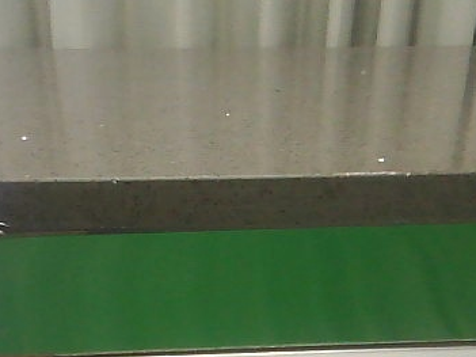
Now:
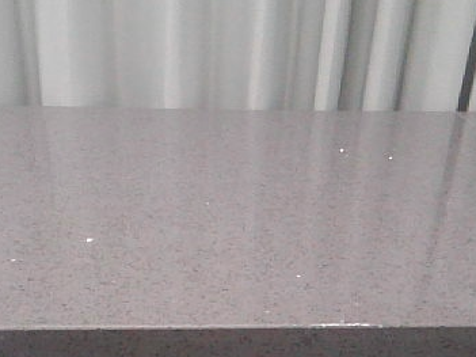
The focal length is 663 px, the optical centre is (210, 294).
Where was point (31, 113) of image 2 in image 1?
[42, 52]
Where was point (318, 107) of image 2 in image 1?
[330, 44]
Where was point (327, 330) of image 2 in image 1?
[352, 178]
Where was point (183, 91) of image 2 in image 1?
[194, 31]
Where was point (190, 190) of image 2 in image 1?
[204, 95]
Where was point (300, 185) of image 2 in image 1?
[316, 90]
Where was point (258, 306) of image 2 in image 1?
[278, 162]
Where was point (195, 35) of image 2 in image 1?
out of view
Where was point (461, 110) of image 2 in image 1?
out of view
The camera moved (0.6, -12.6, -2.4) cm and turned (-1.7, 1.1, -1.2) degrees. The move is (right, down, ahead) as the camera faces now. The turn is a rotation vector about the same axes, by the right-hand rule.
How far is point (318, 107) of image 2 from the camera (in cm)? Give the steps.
Same point in image 1: (330, 44)
Lens distortion: small
Without the rotation = (330, 44) rotated by (1.7, -1.1, 1.2) degrees = (324, 25)
Shift in y = 25 - 107 = -82 px
Pixels from centre = 25 - 294 = -269 px
Depth = (focal length * move down - pixels from centre * move ahead) / shift = (663 * (-12.6) - (-269) * (-2.4)) / (-82) = (-8353.8 - 645.6) / (-82) = -8999.4 / (-82) = 109.7 cm
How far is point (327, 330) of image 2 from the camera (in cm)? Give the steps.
Same point in image 1: (352, 178)
Lens distortion: small
Without the rotation = (352, 178) rotated by (1.7, -1.1, 1.2) degrees = (342, 161)
Shift in y = 161 - 330 = -169 px
Pixels from centre = 161 - 294 = -133 px
Depth = (focal length * move down - pixels from centre * move ahead) / shift = (663 * (-12.6) - (-133) * (-2.4)) / (-169) = (-8353.8 - 319.2) / (-169) = -8673 / (-169) = 51.3 cm
